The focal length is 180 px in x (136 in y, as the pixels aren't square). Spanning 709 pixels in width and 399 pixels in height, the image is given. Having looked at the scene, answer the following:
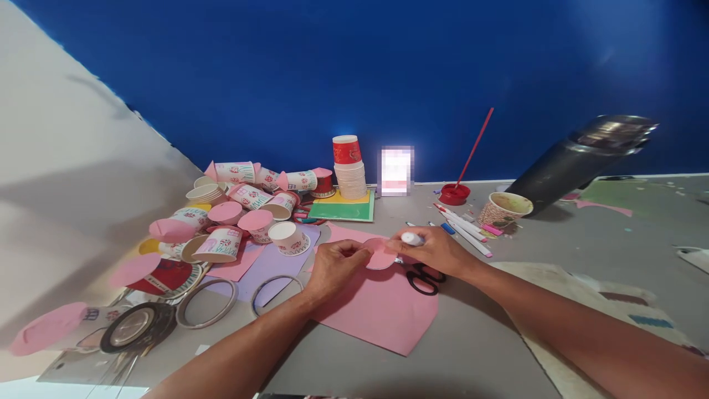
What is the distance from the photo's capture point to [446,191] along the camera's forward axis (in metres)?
0.442

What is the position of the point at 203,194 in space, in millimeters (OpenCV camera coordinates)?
(-327, -21, 400)

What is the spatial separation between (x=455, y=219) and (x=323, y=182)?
332 millimetres

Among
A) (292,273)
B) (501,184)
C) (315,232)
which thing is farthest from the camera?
(501,184)

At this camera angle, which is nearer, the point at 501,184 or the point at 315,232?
the point at 315,232

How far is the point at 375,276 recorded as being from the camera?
1.012ft

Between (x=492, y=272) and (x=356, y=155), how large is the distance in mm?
344

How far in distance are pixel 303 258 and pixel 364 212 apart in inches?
7.88

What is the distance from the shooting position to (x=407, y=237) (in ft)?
0.785

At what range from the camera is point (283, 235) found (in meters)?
0.315

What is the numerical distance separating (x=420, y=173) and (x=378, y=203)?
0.547ft

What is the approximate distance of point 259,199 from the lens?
0.390 meters

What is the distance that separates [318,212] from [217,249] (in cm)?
21.9

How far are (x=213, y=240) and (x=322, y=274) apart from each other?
0.754ft

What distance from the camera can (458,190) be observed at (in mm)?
441

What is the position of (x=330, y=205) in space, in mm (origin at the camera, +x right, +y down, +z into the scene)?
(-47, 15, 466)

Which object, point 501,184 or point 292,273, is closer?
point 292,273

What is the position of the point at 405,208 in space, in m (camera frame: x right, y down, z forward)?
(0.144, 0.024, 0.448)

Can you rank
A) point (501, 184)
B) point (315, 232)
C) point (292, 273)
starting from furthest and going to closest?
1. point (501, 184)
2. point (315, 232)
3. point (292, 273)

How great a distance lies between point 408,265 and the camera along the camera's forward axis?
319 mm

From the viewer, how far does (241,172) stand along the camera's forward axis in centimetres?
38.3

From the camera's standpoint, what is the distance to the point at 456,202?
43.9 cm
